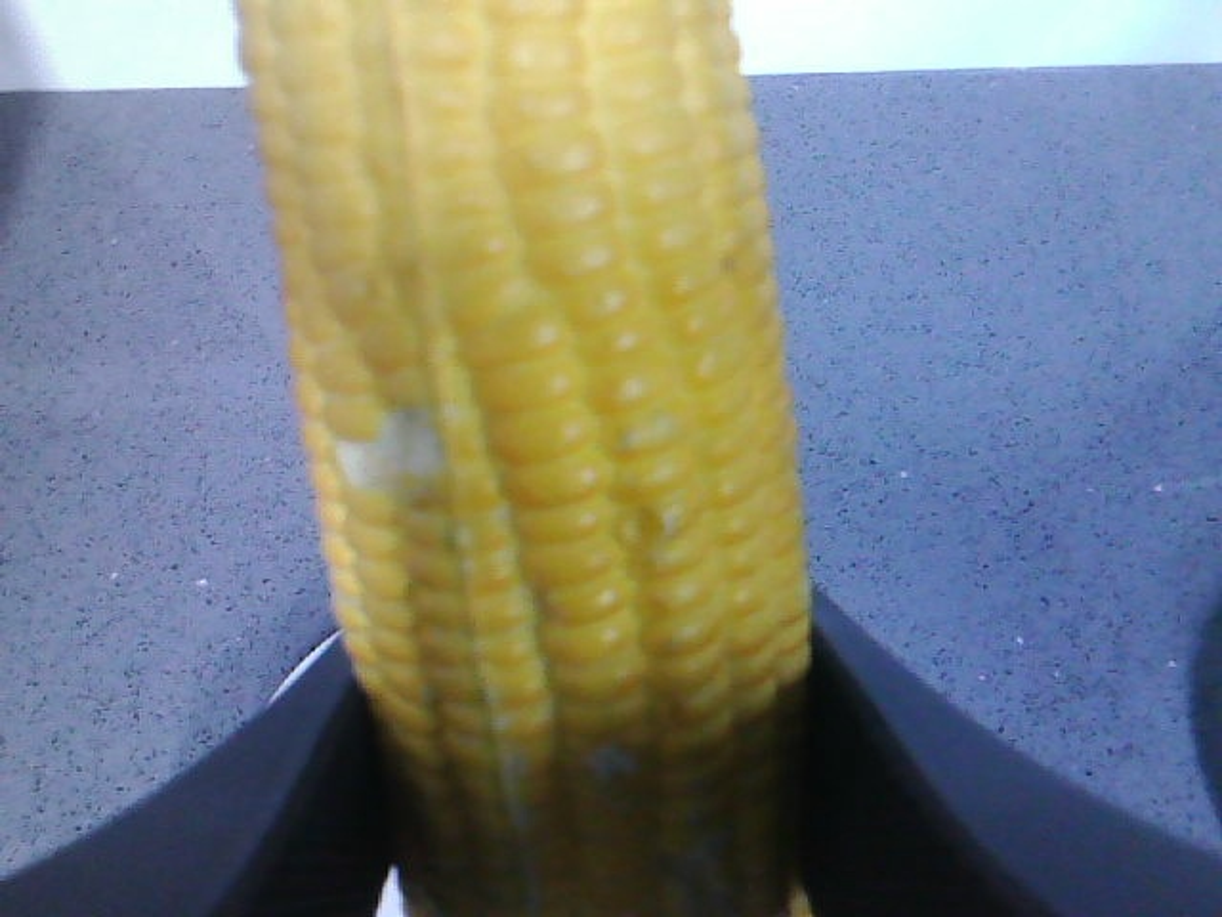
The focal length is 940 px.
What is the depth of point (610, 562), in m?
0.088
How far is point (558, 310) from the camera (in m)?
0.081
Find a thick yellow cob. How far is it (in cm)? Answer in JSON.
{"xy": [554, 383], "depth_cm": 8.3}
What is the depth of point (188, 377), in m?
0.468
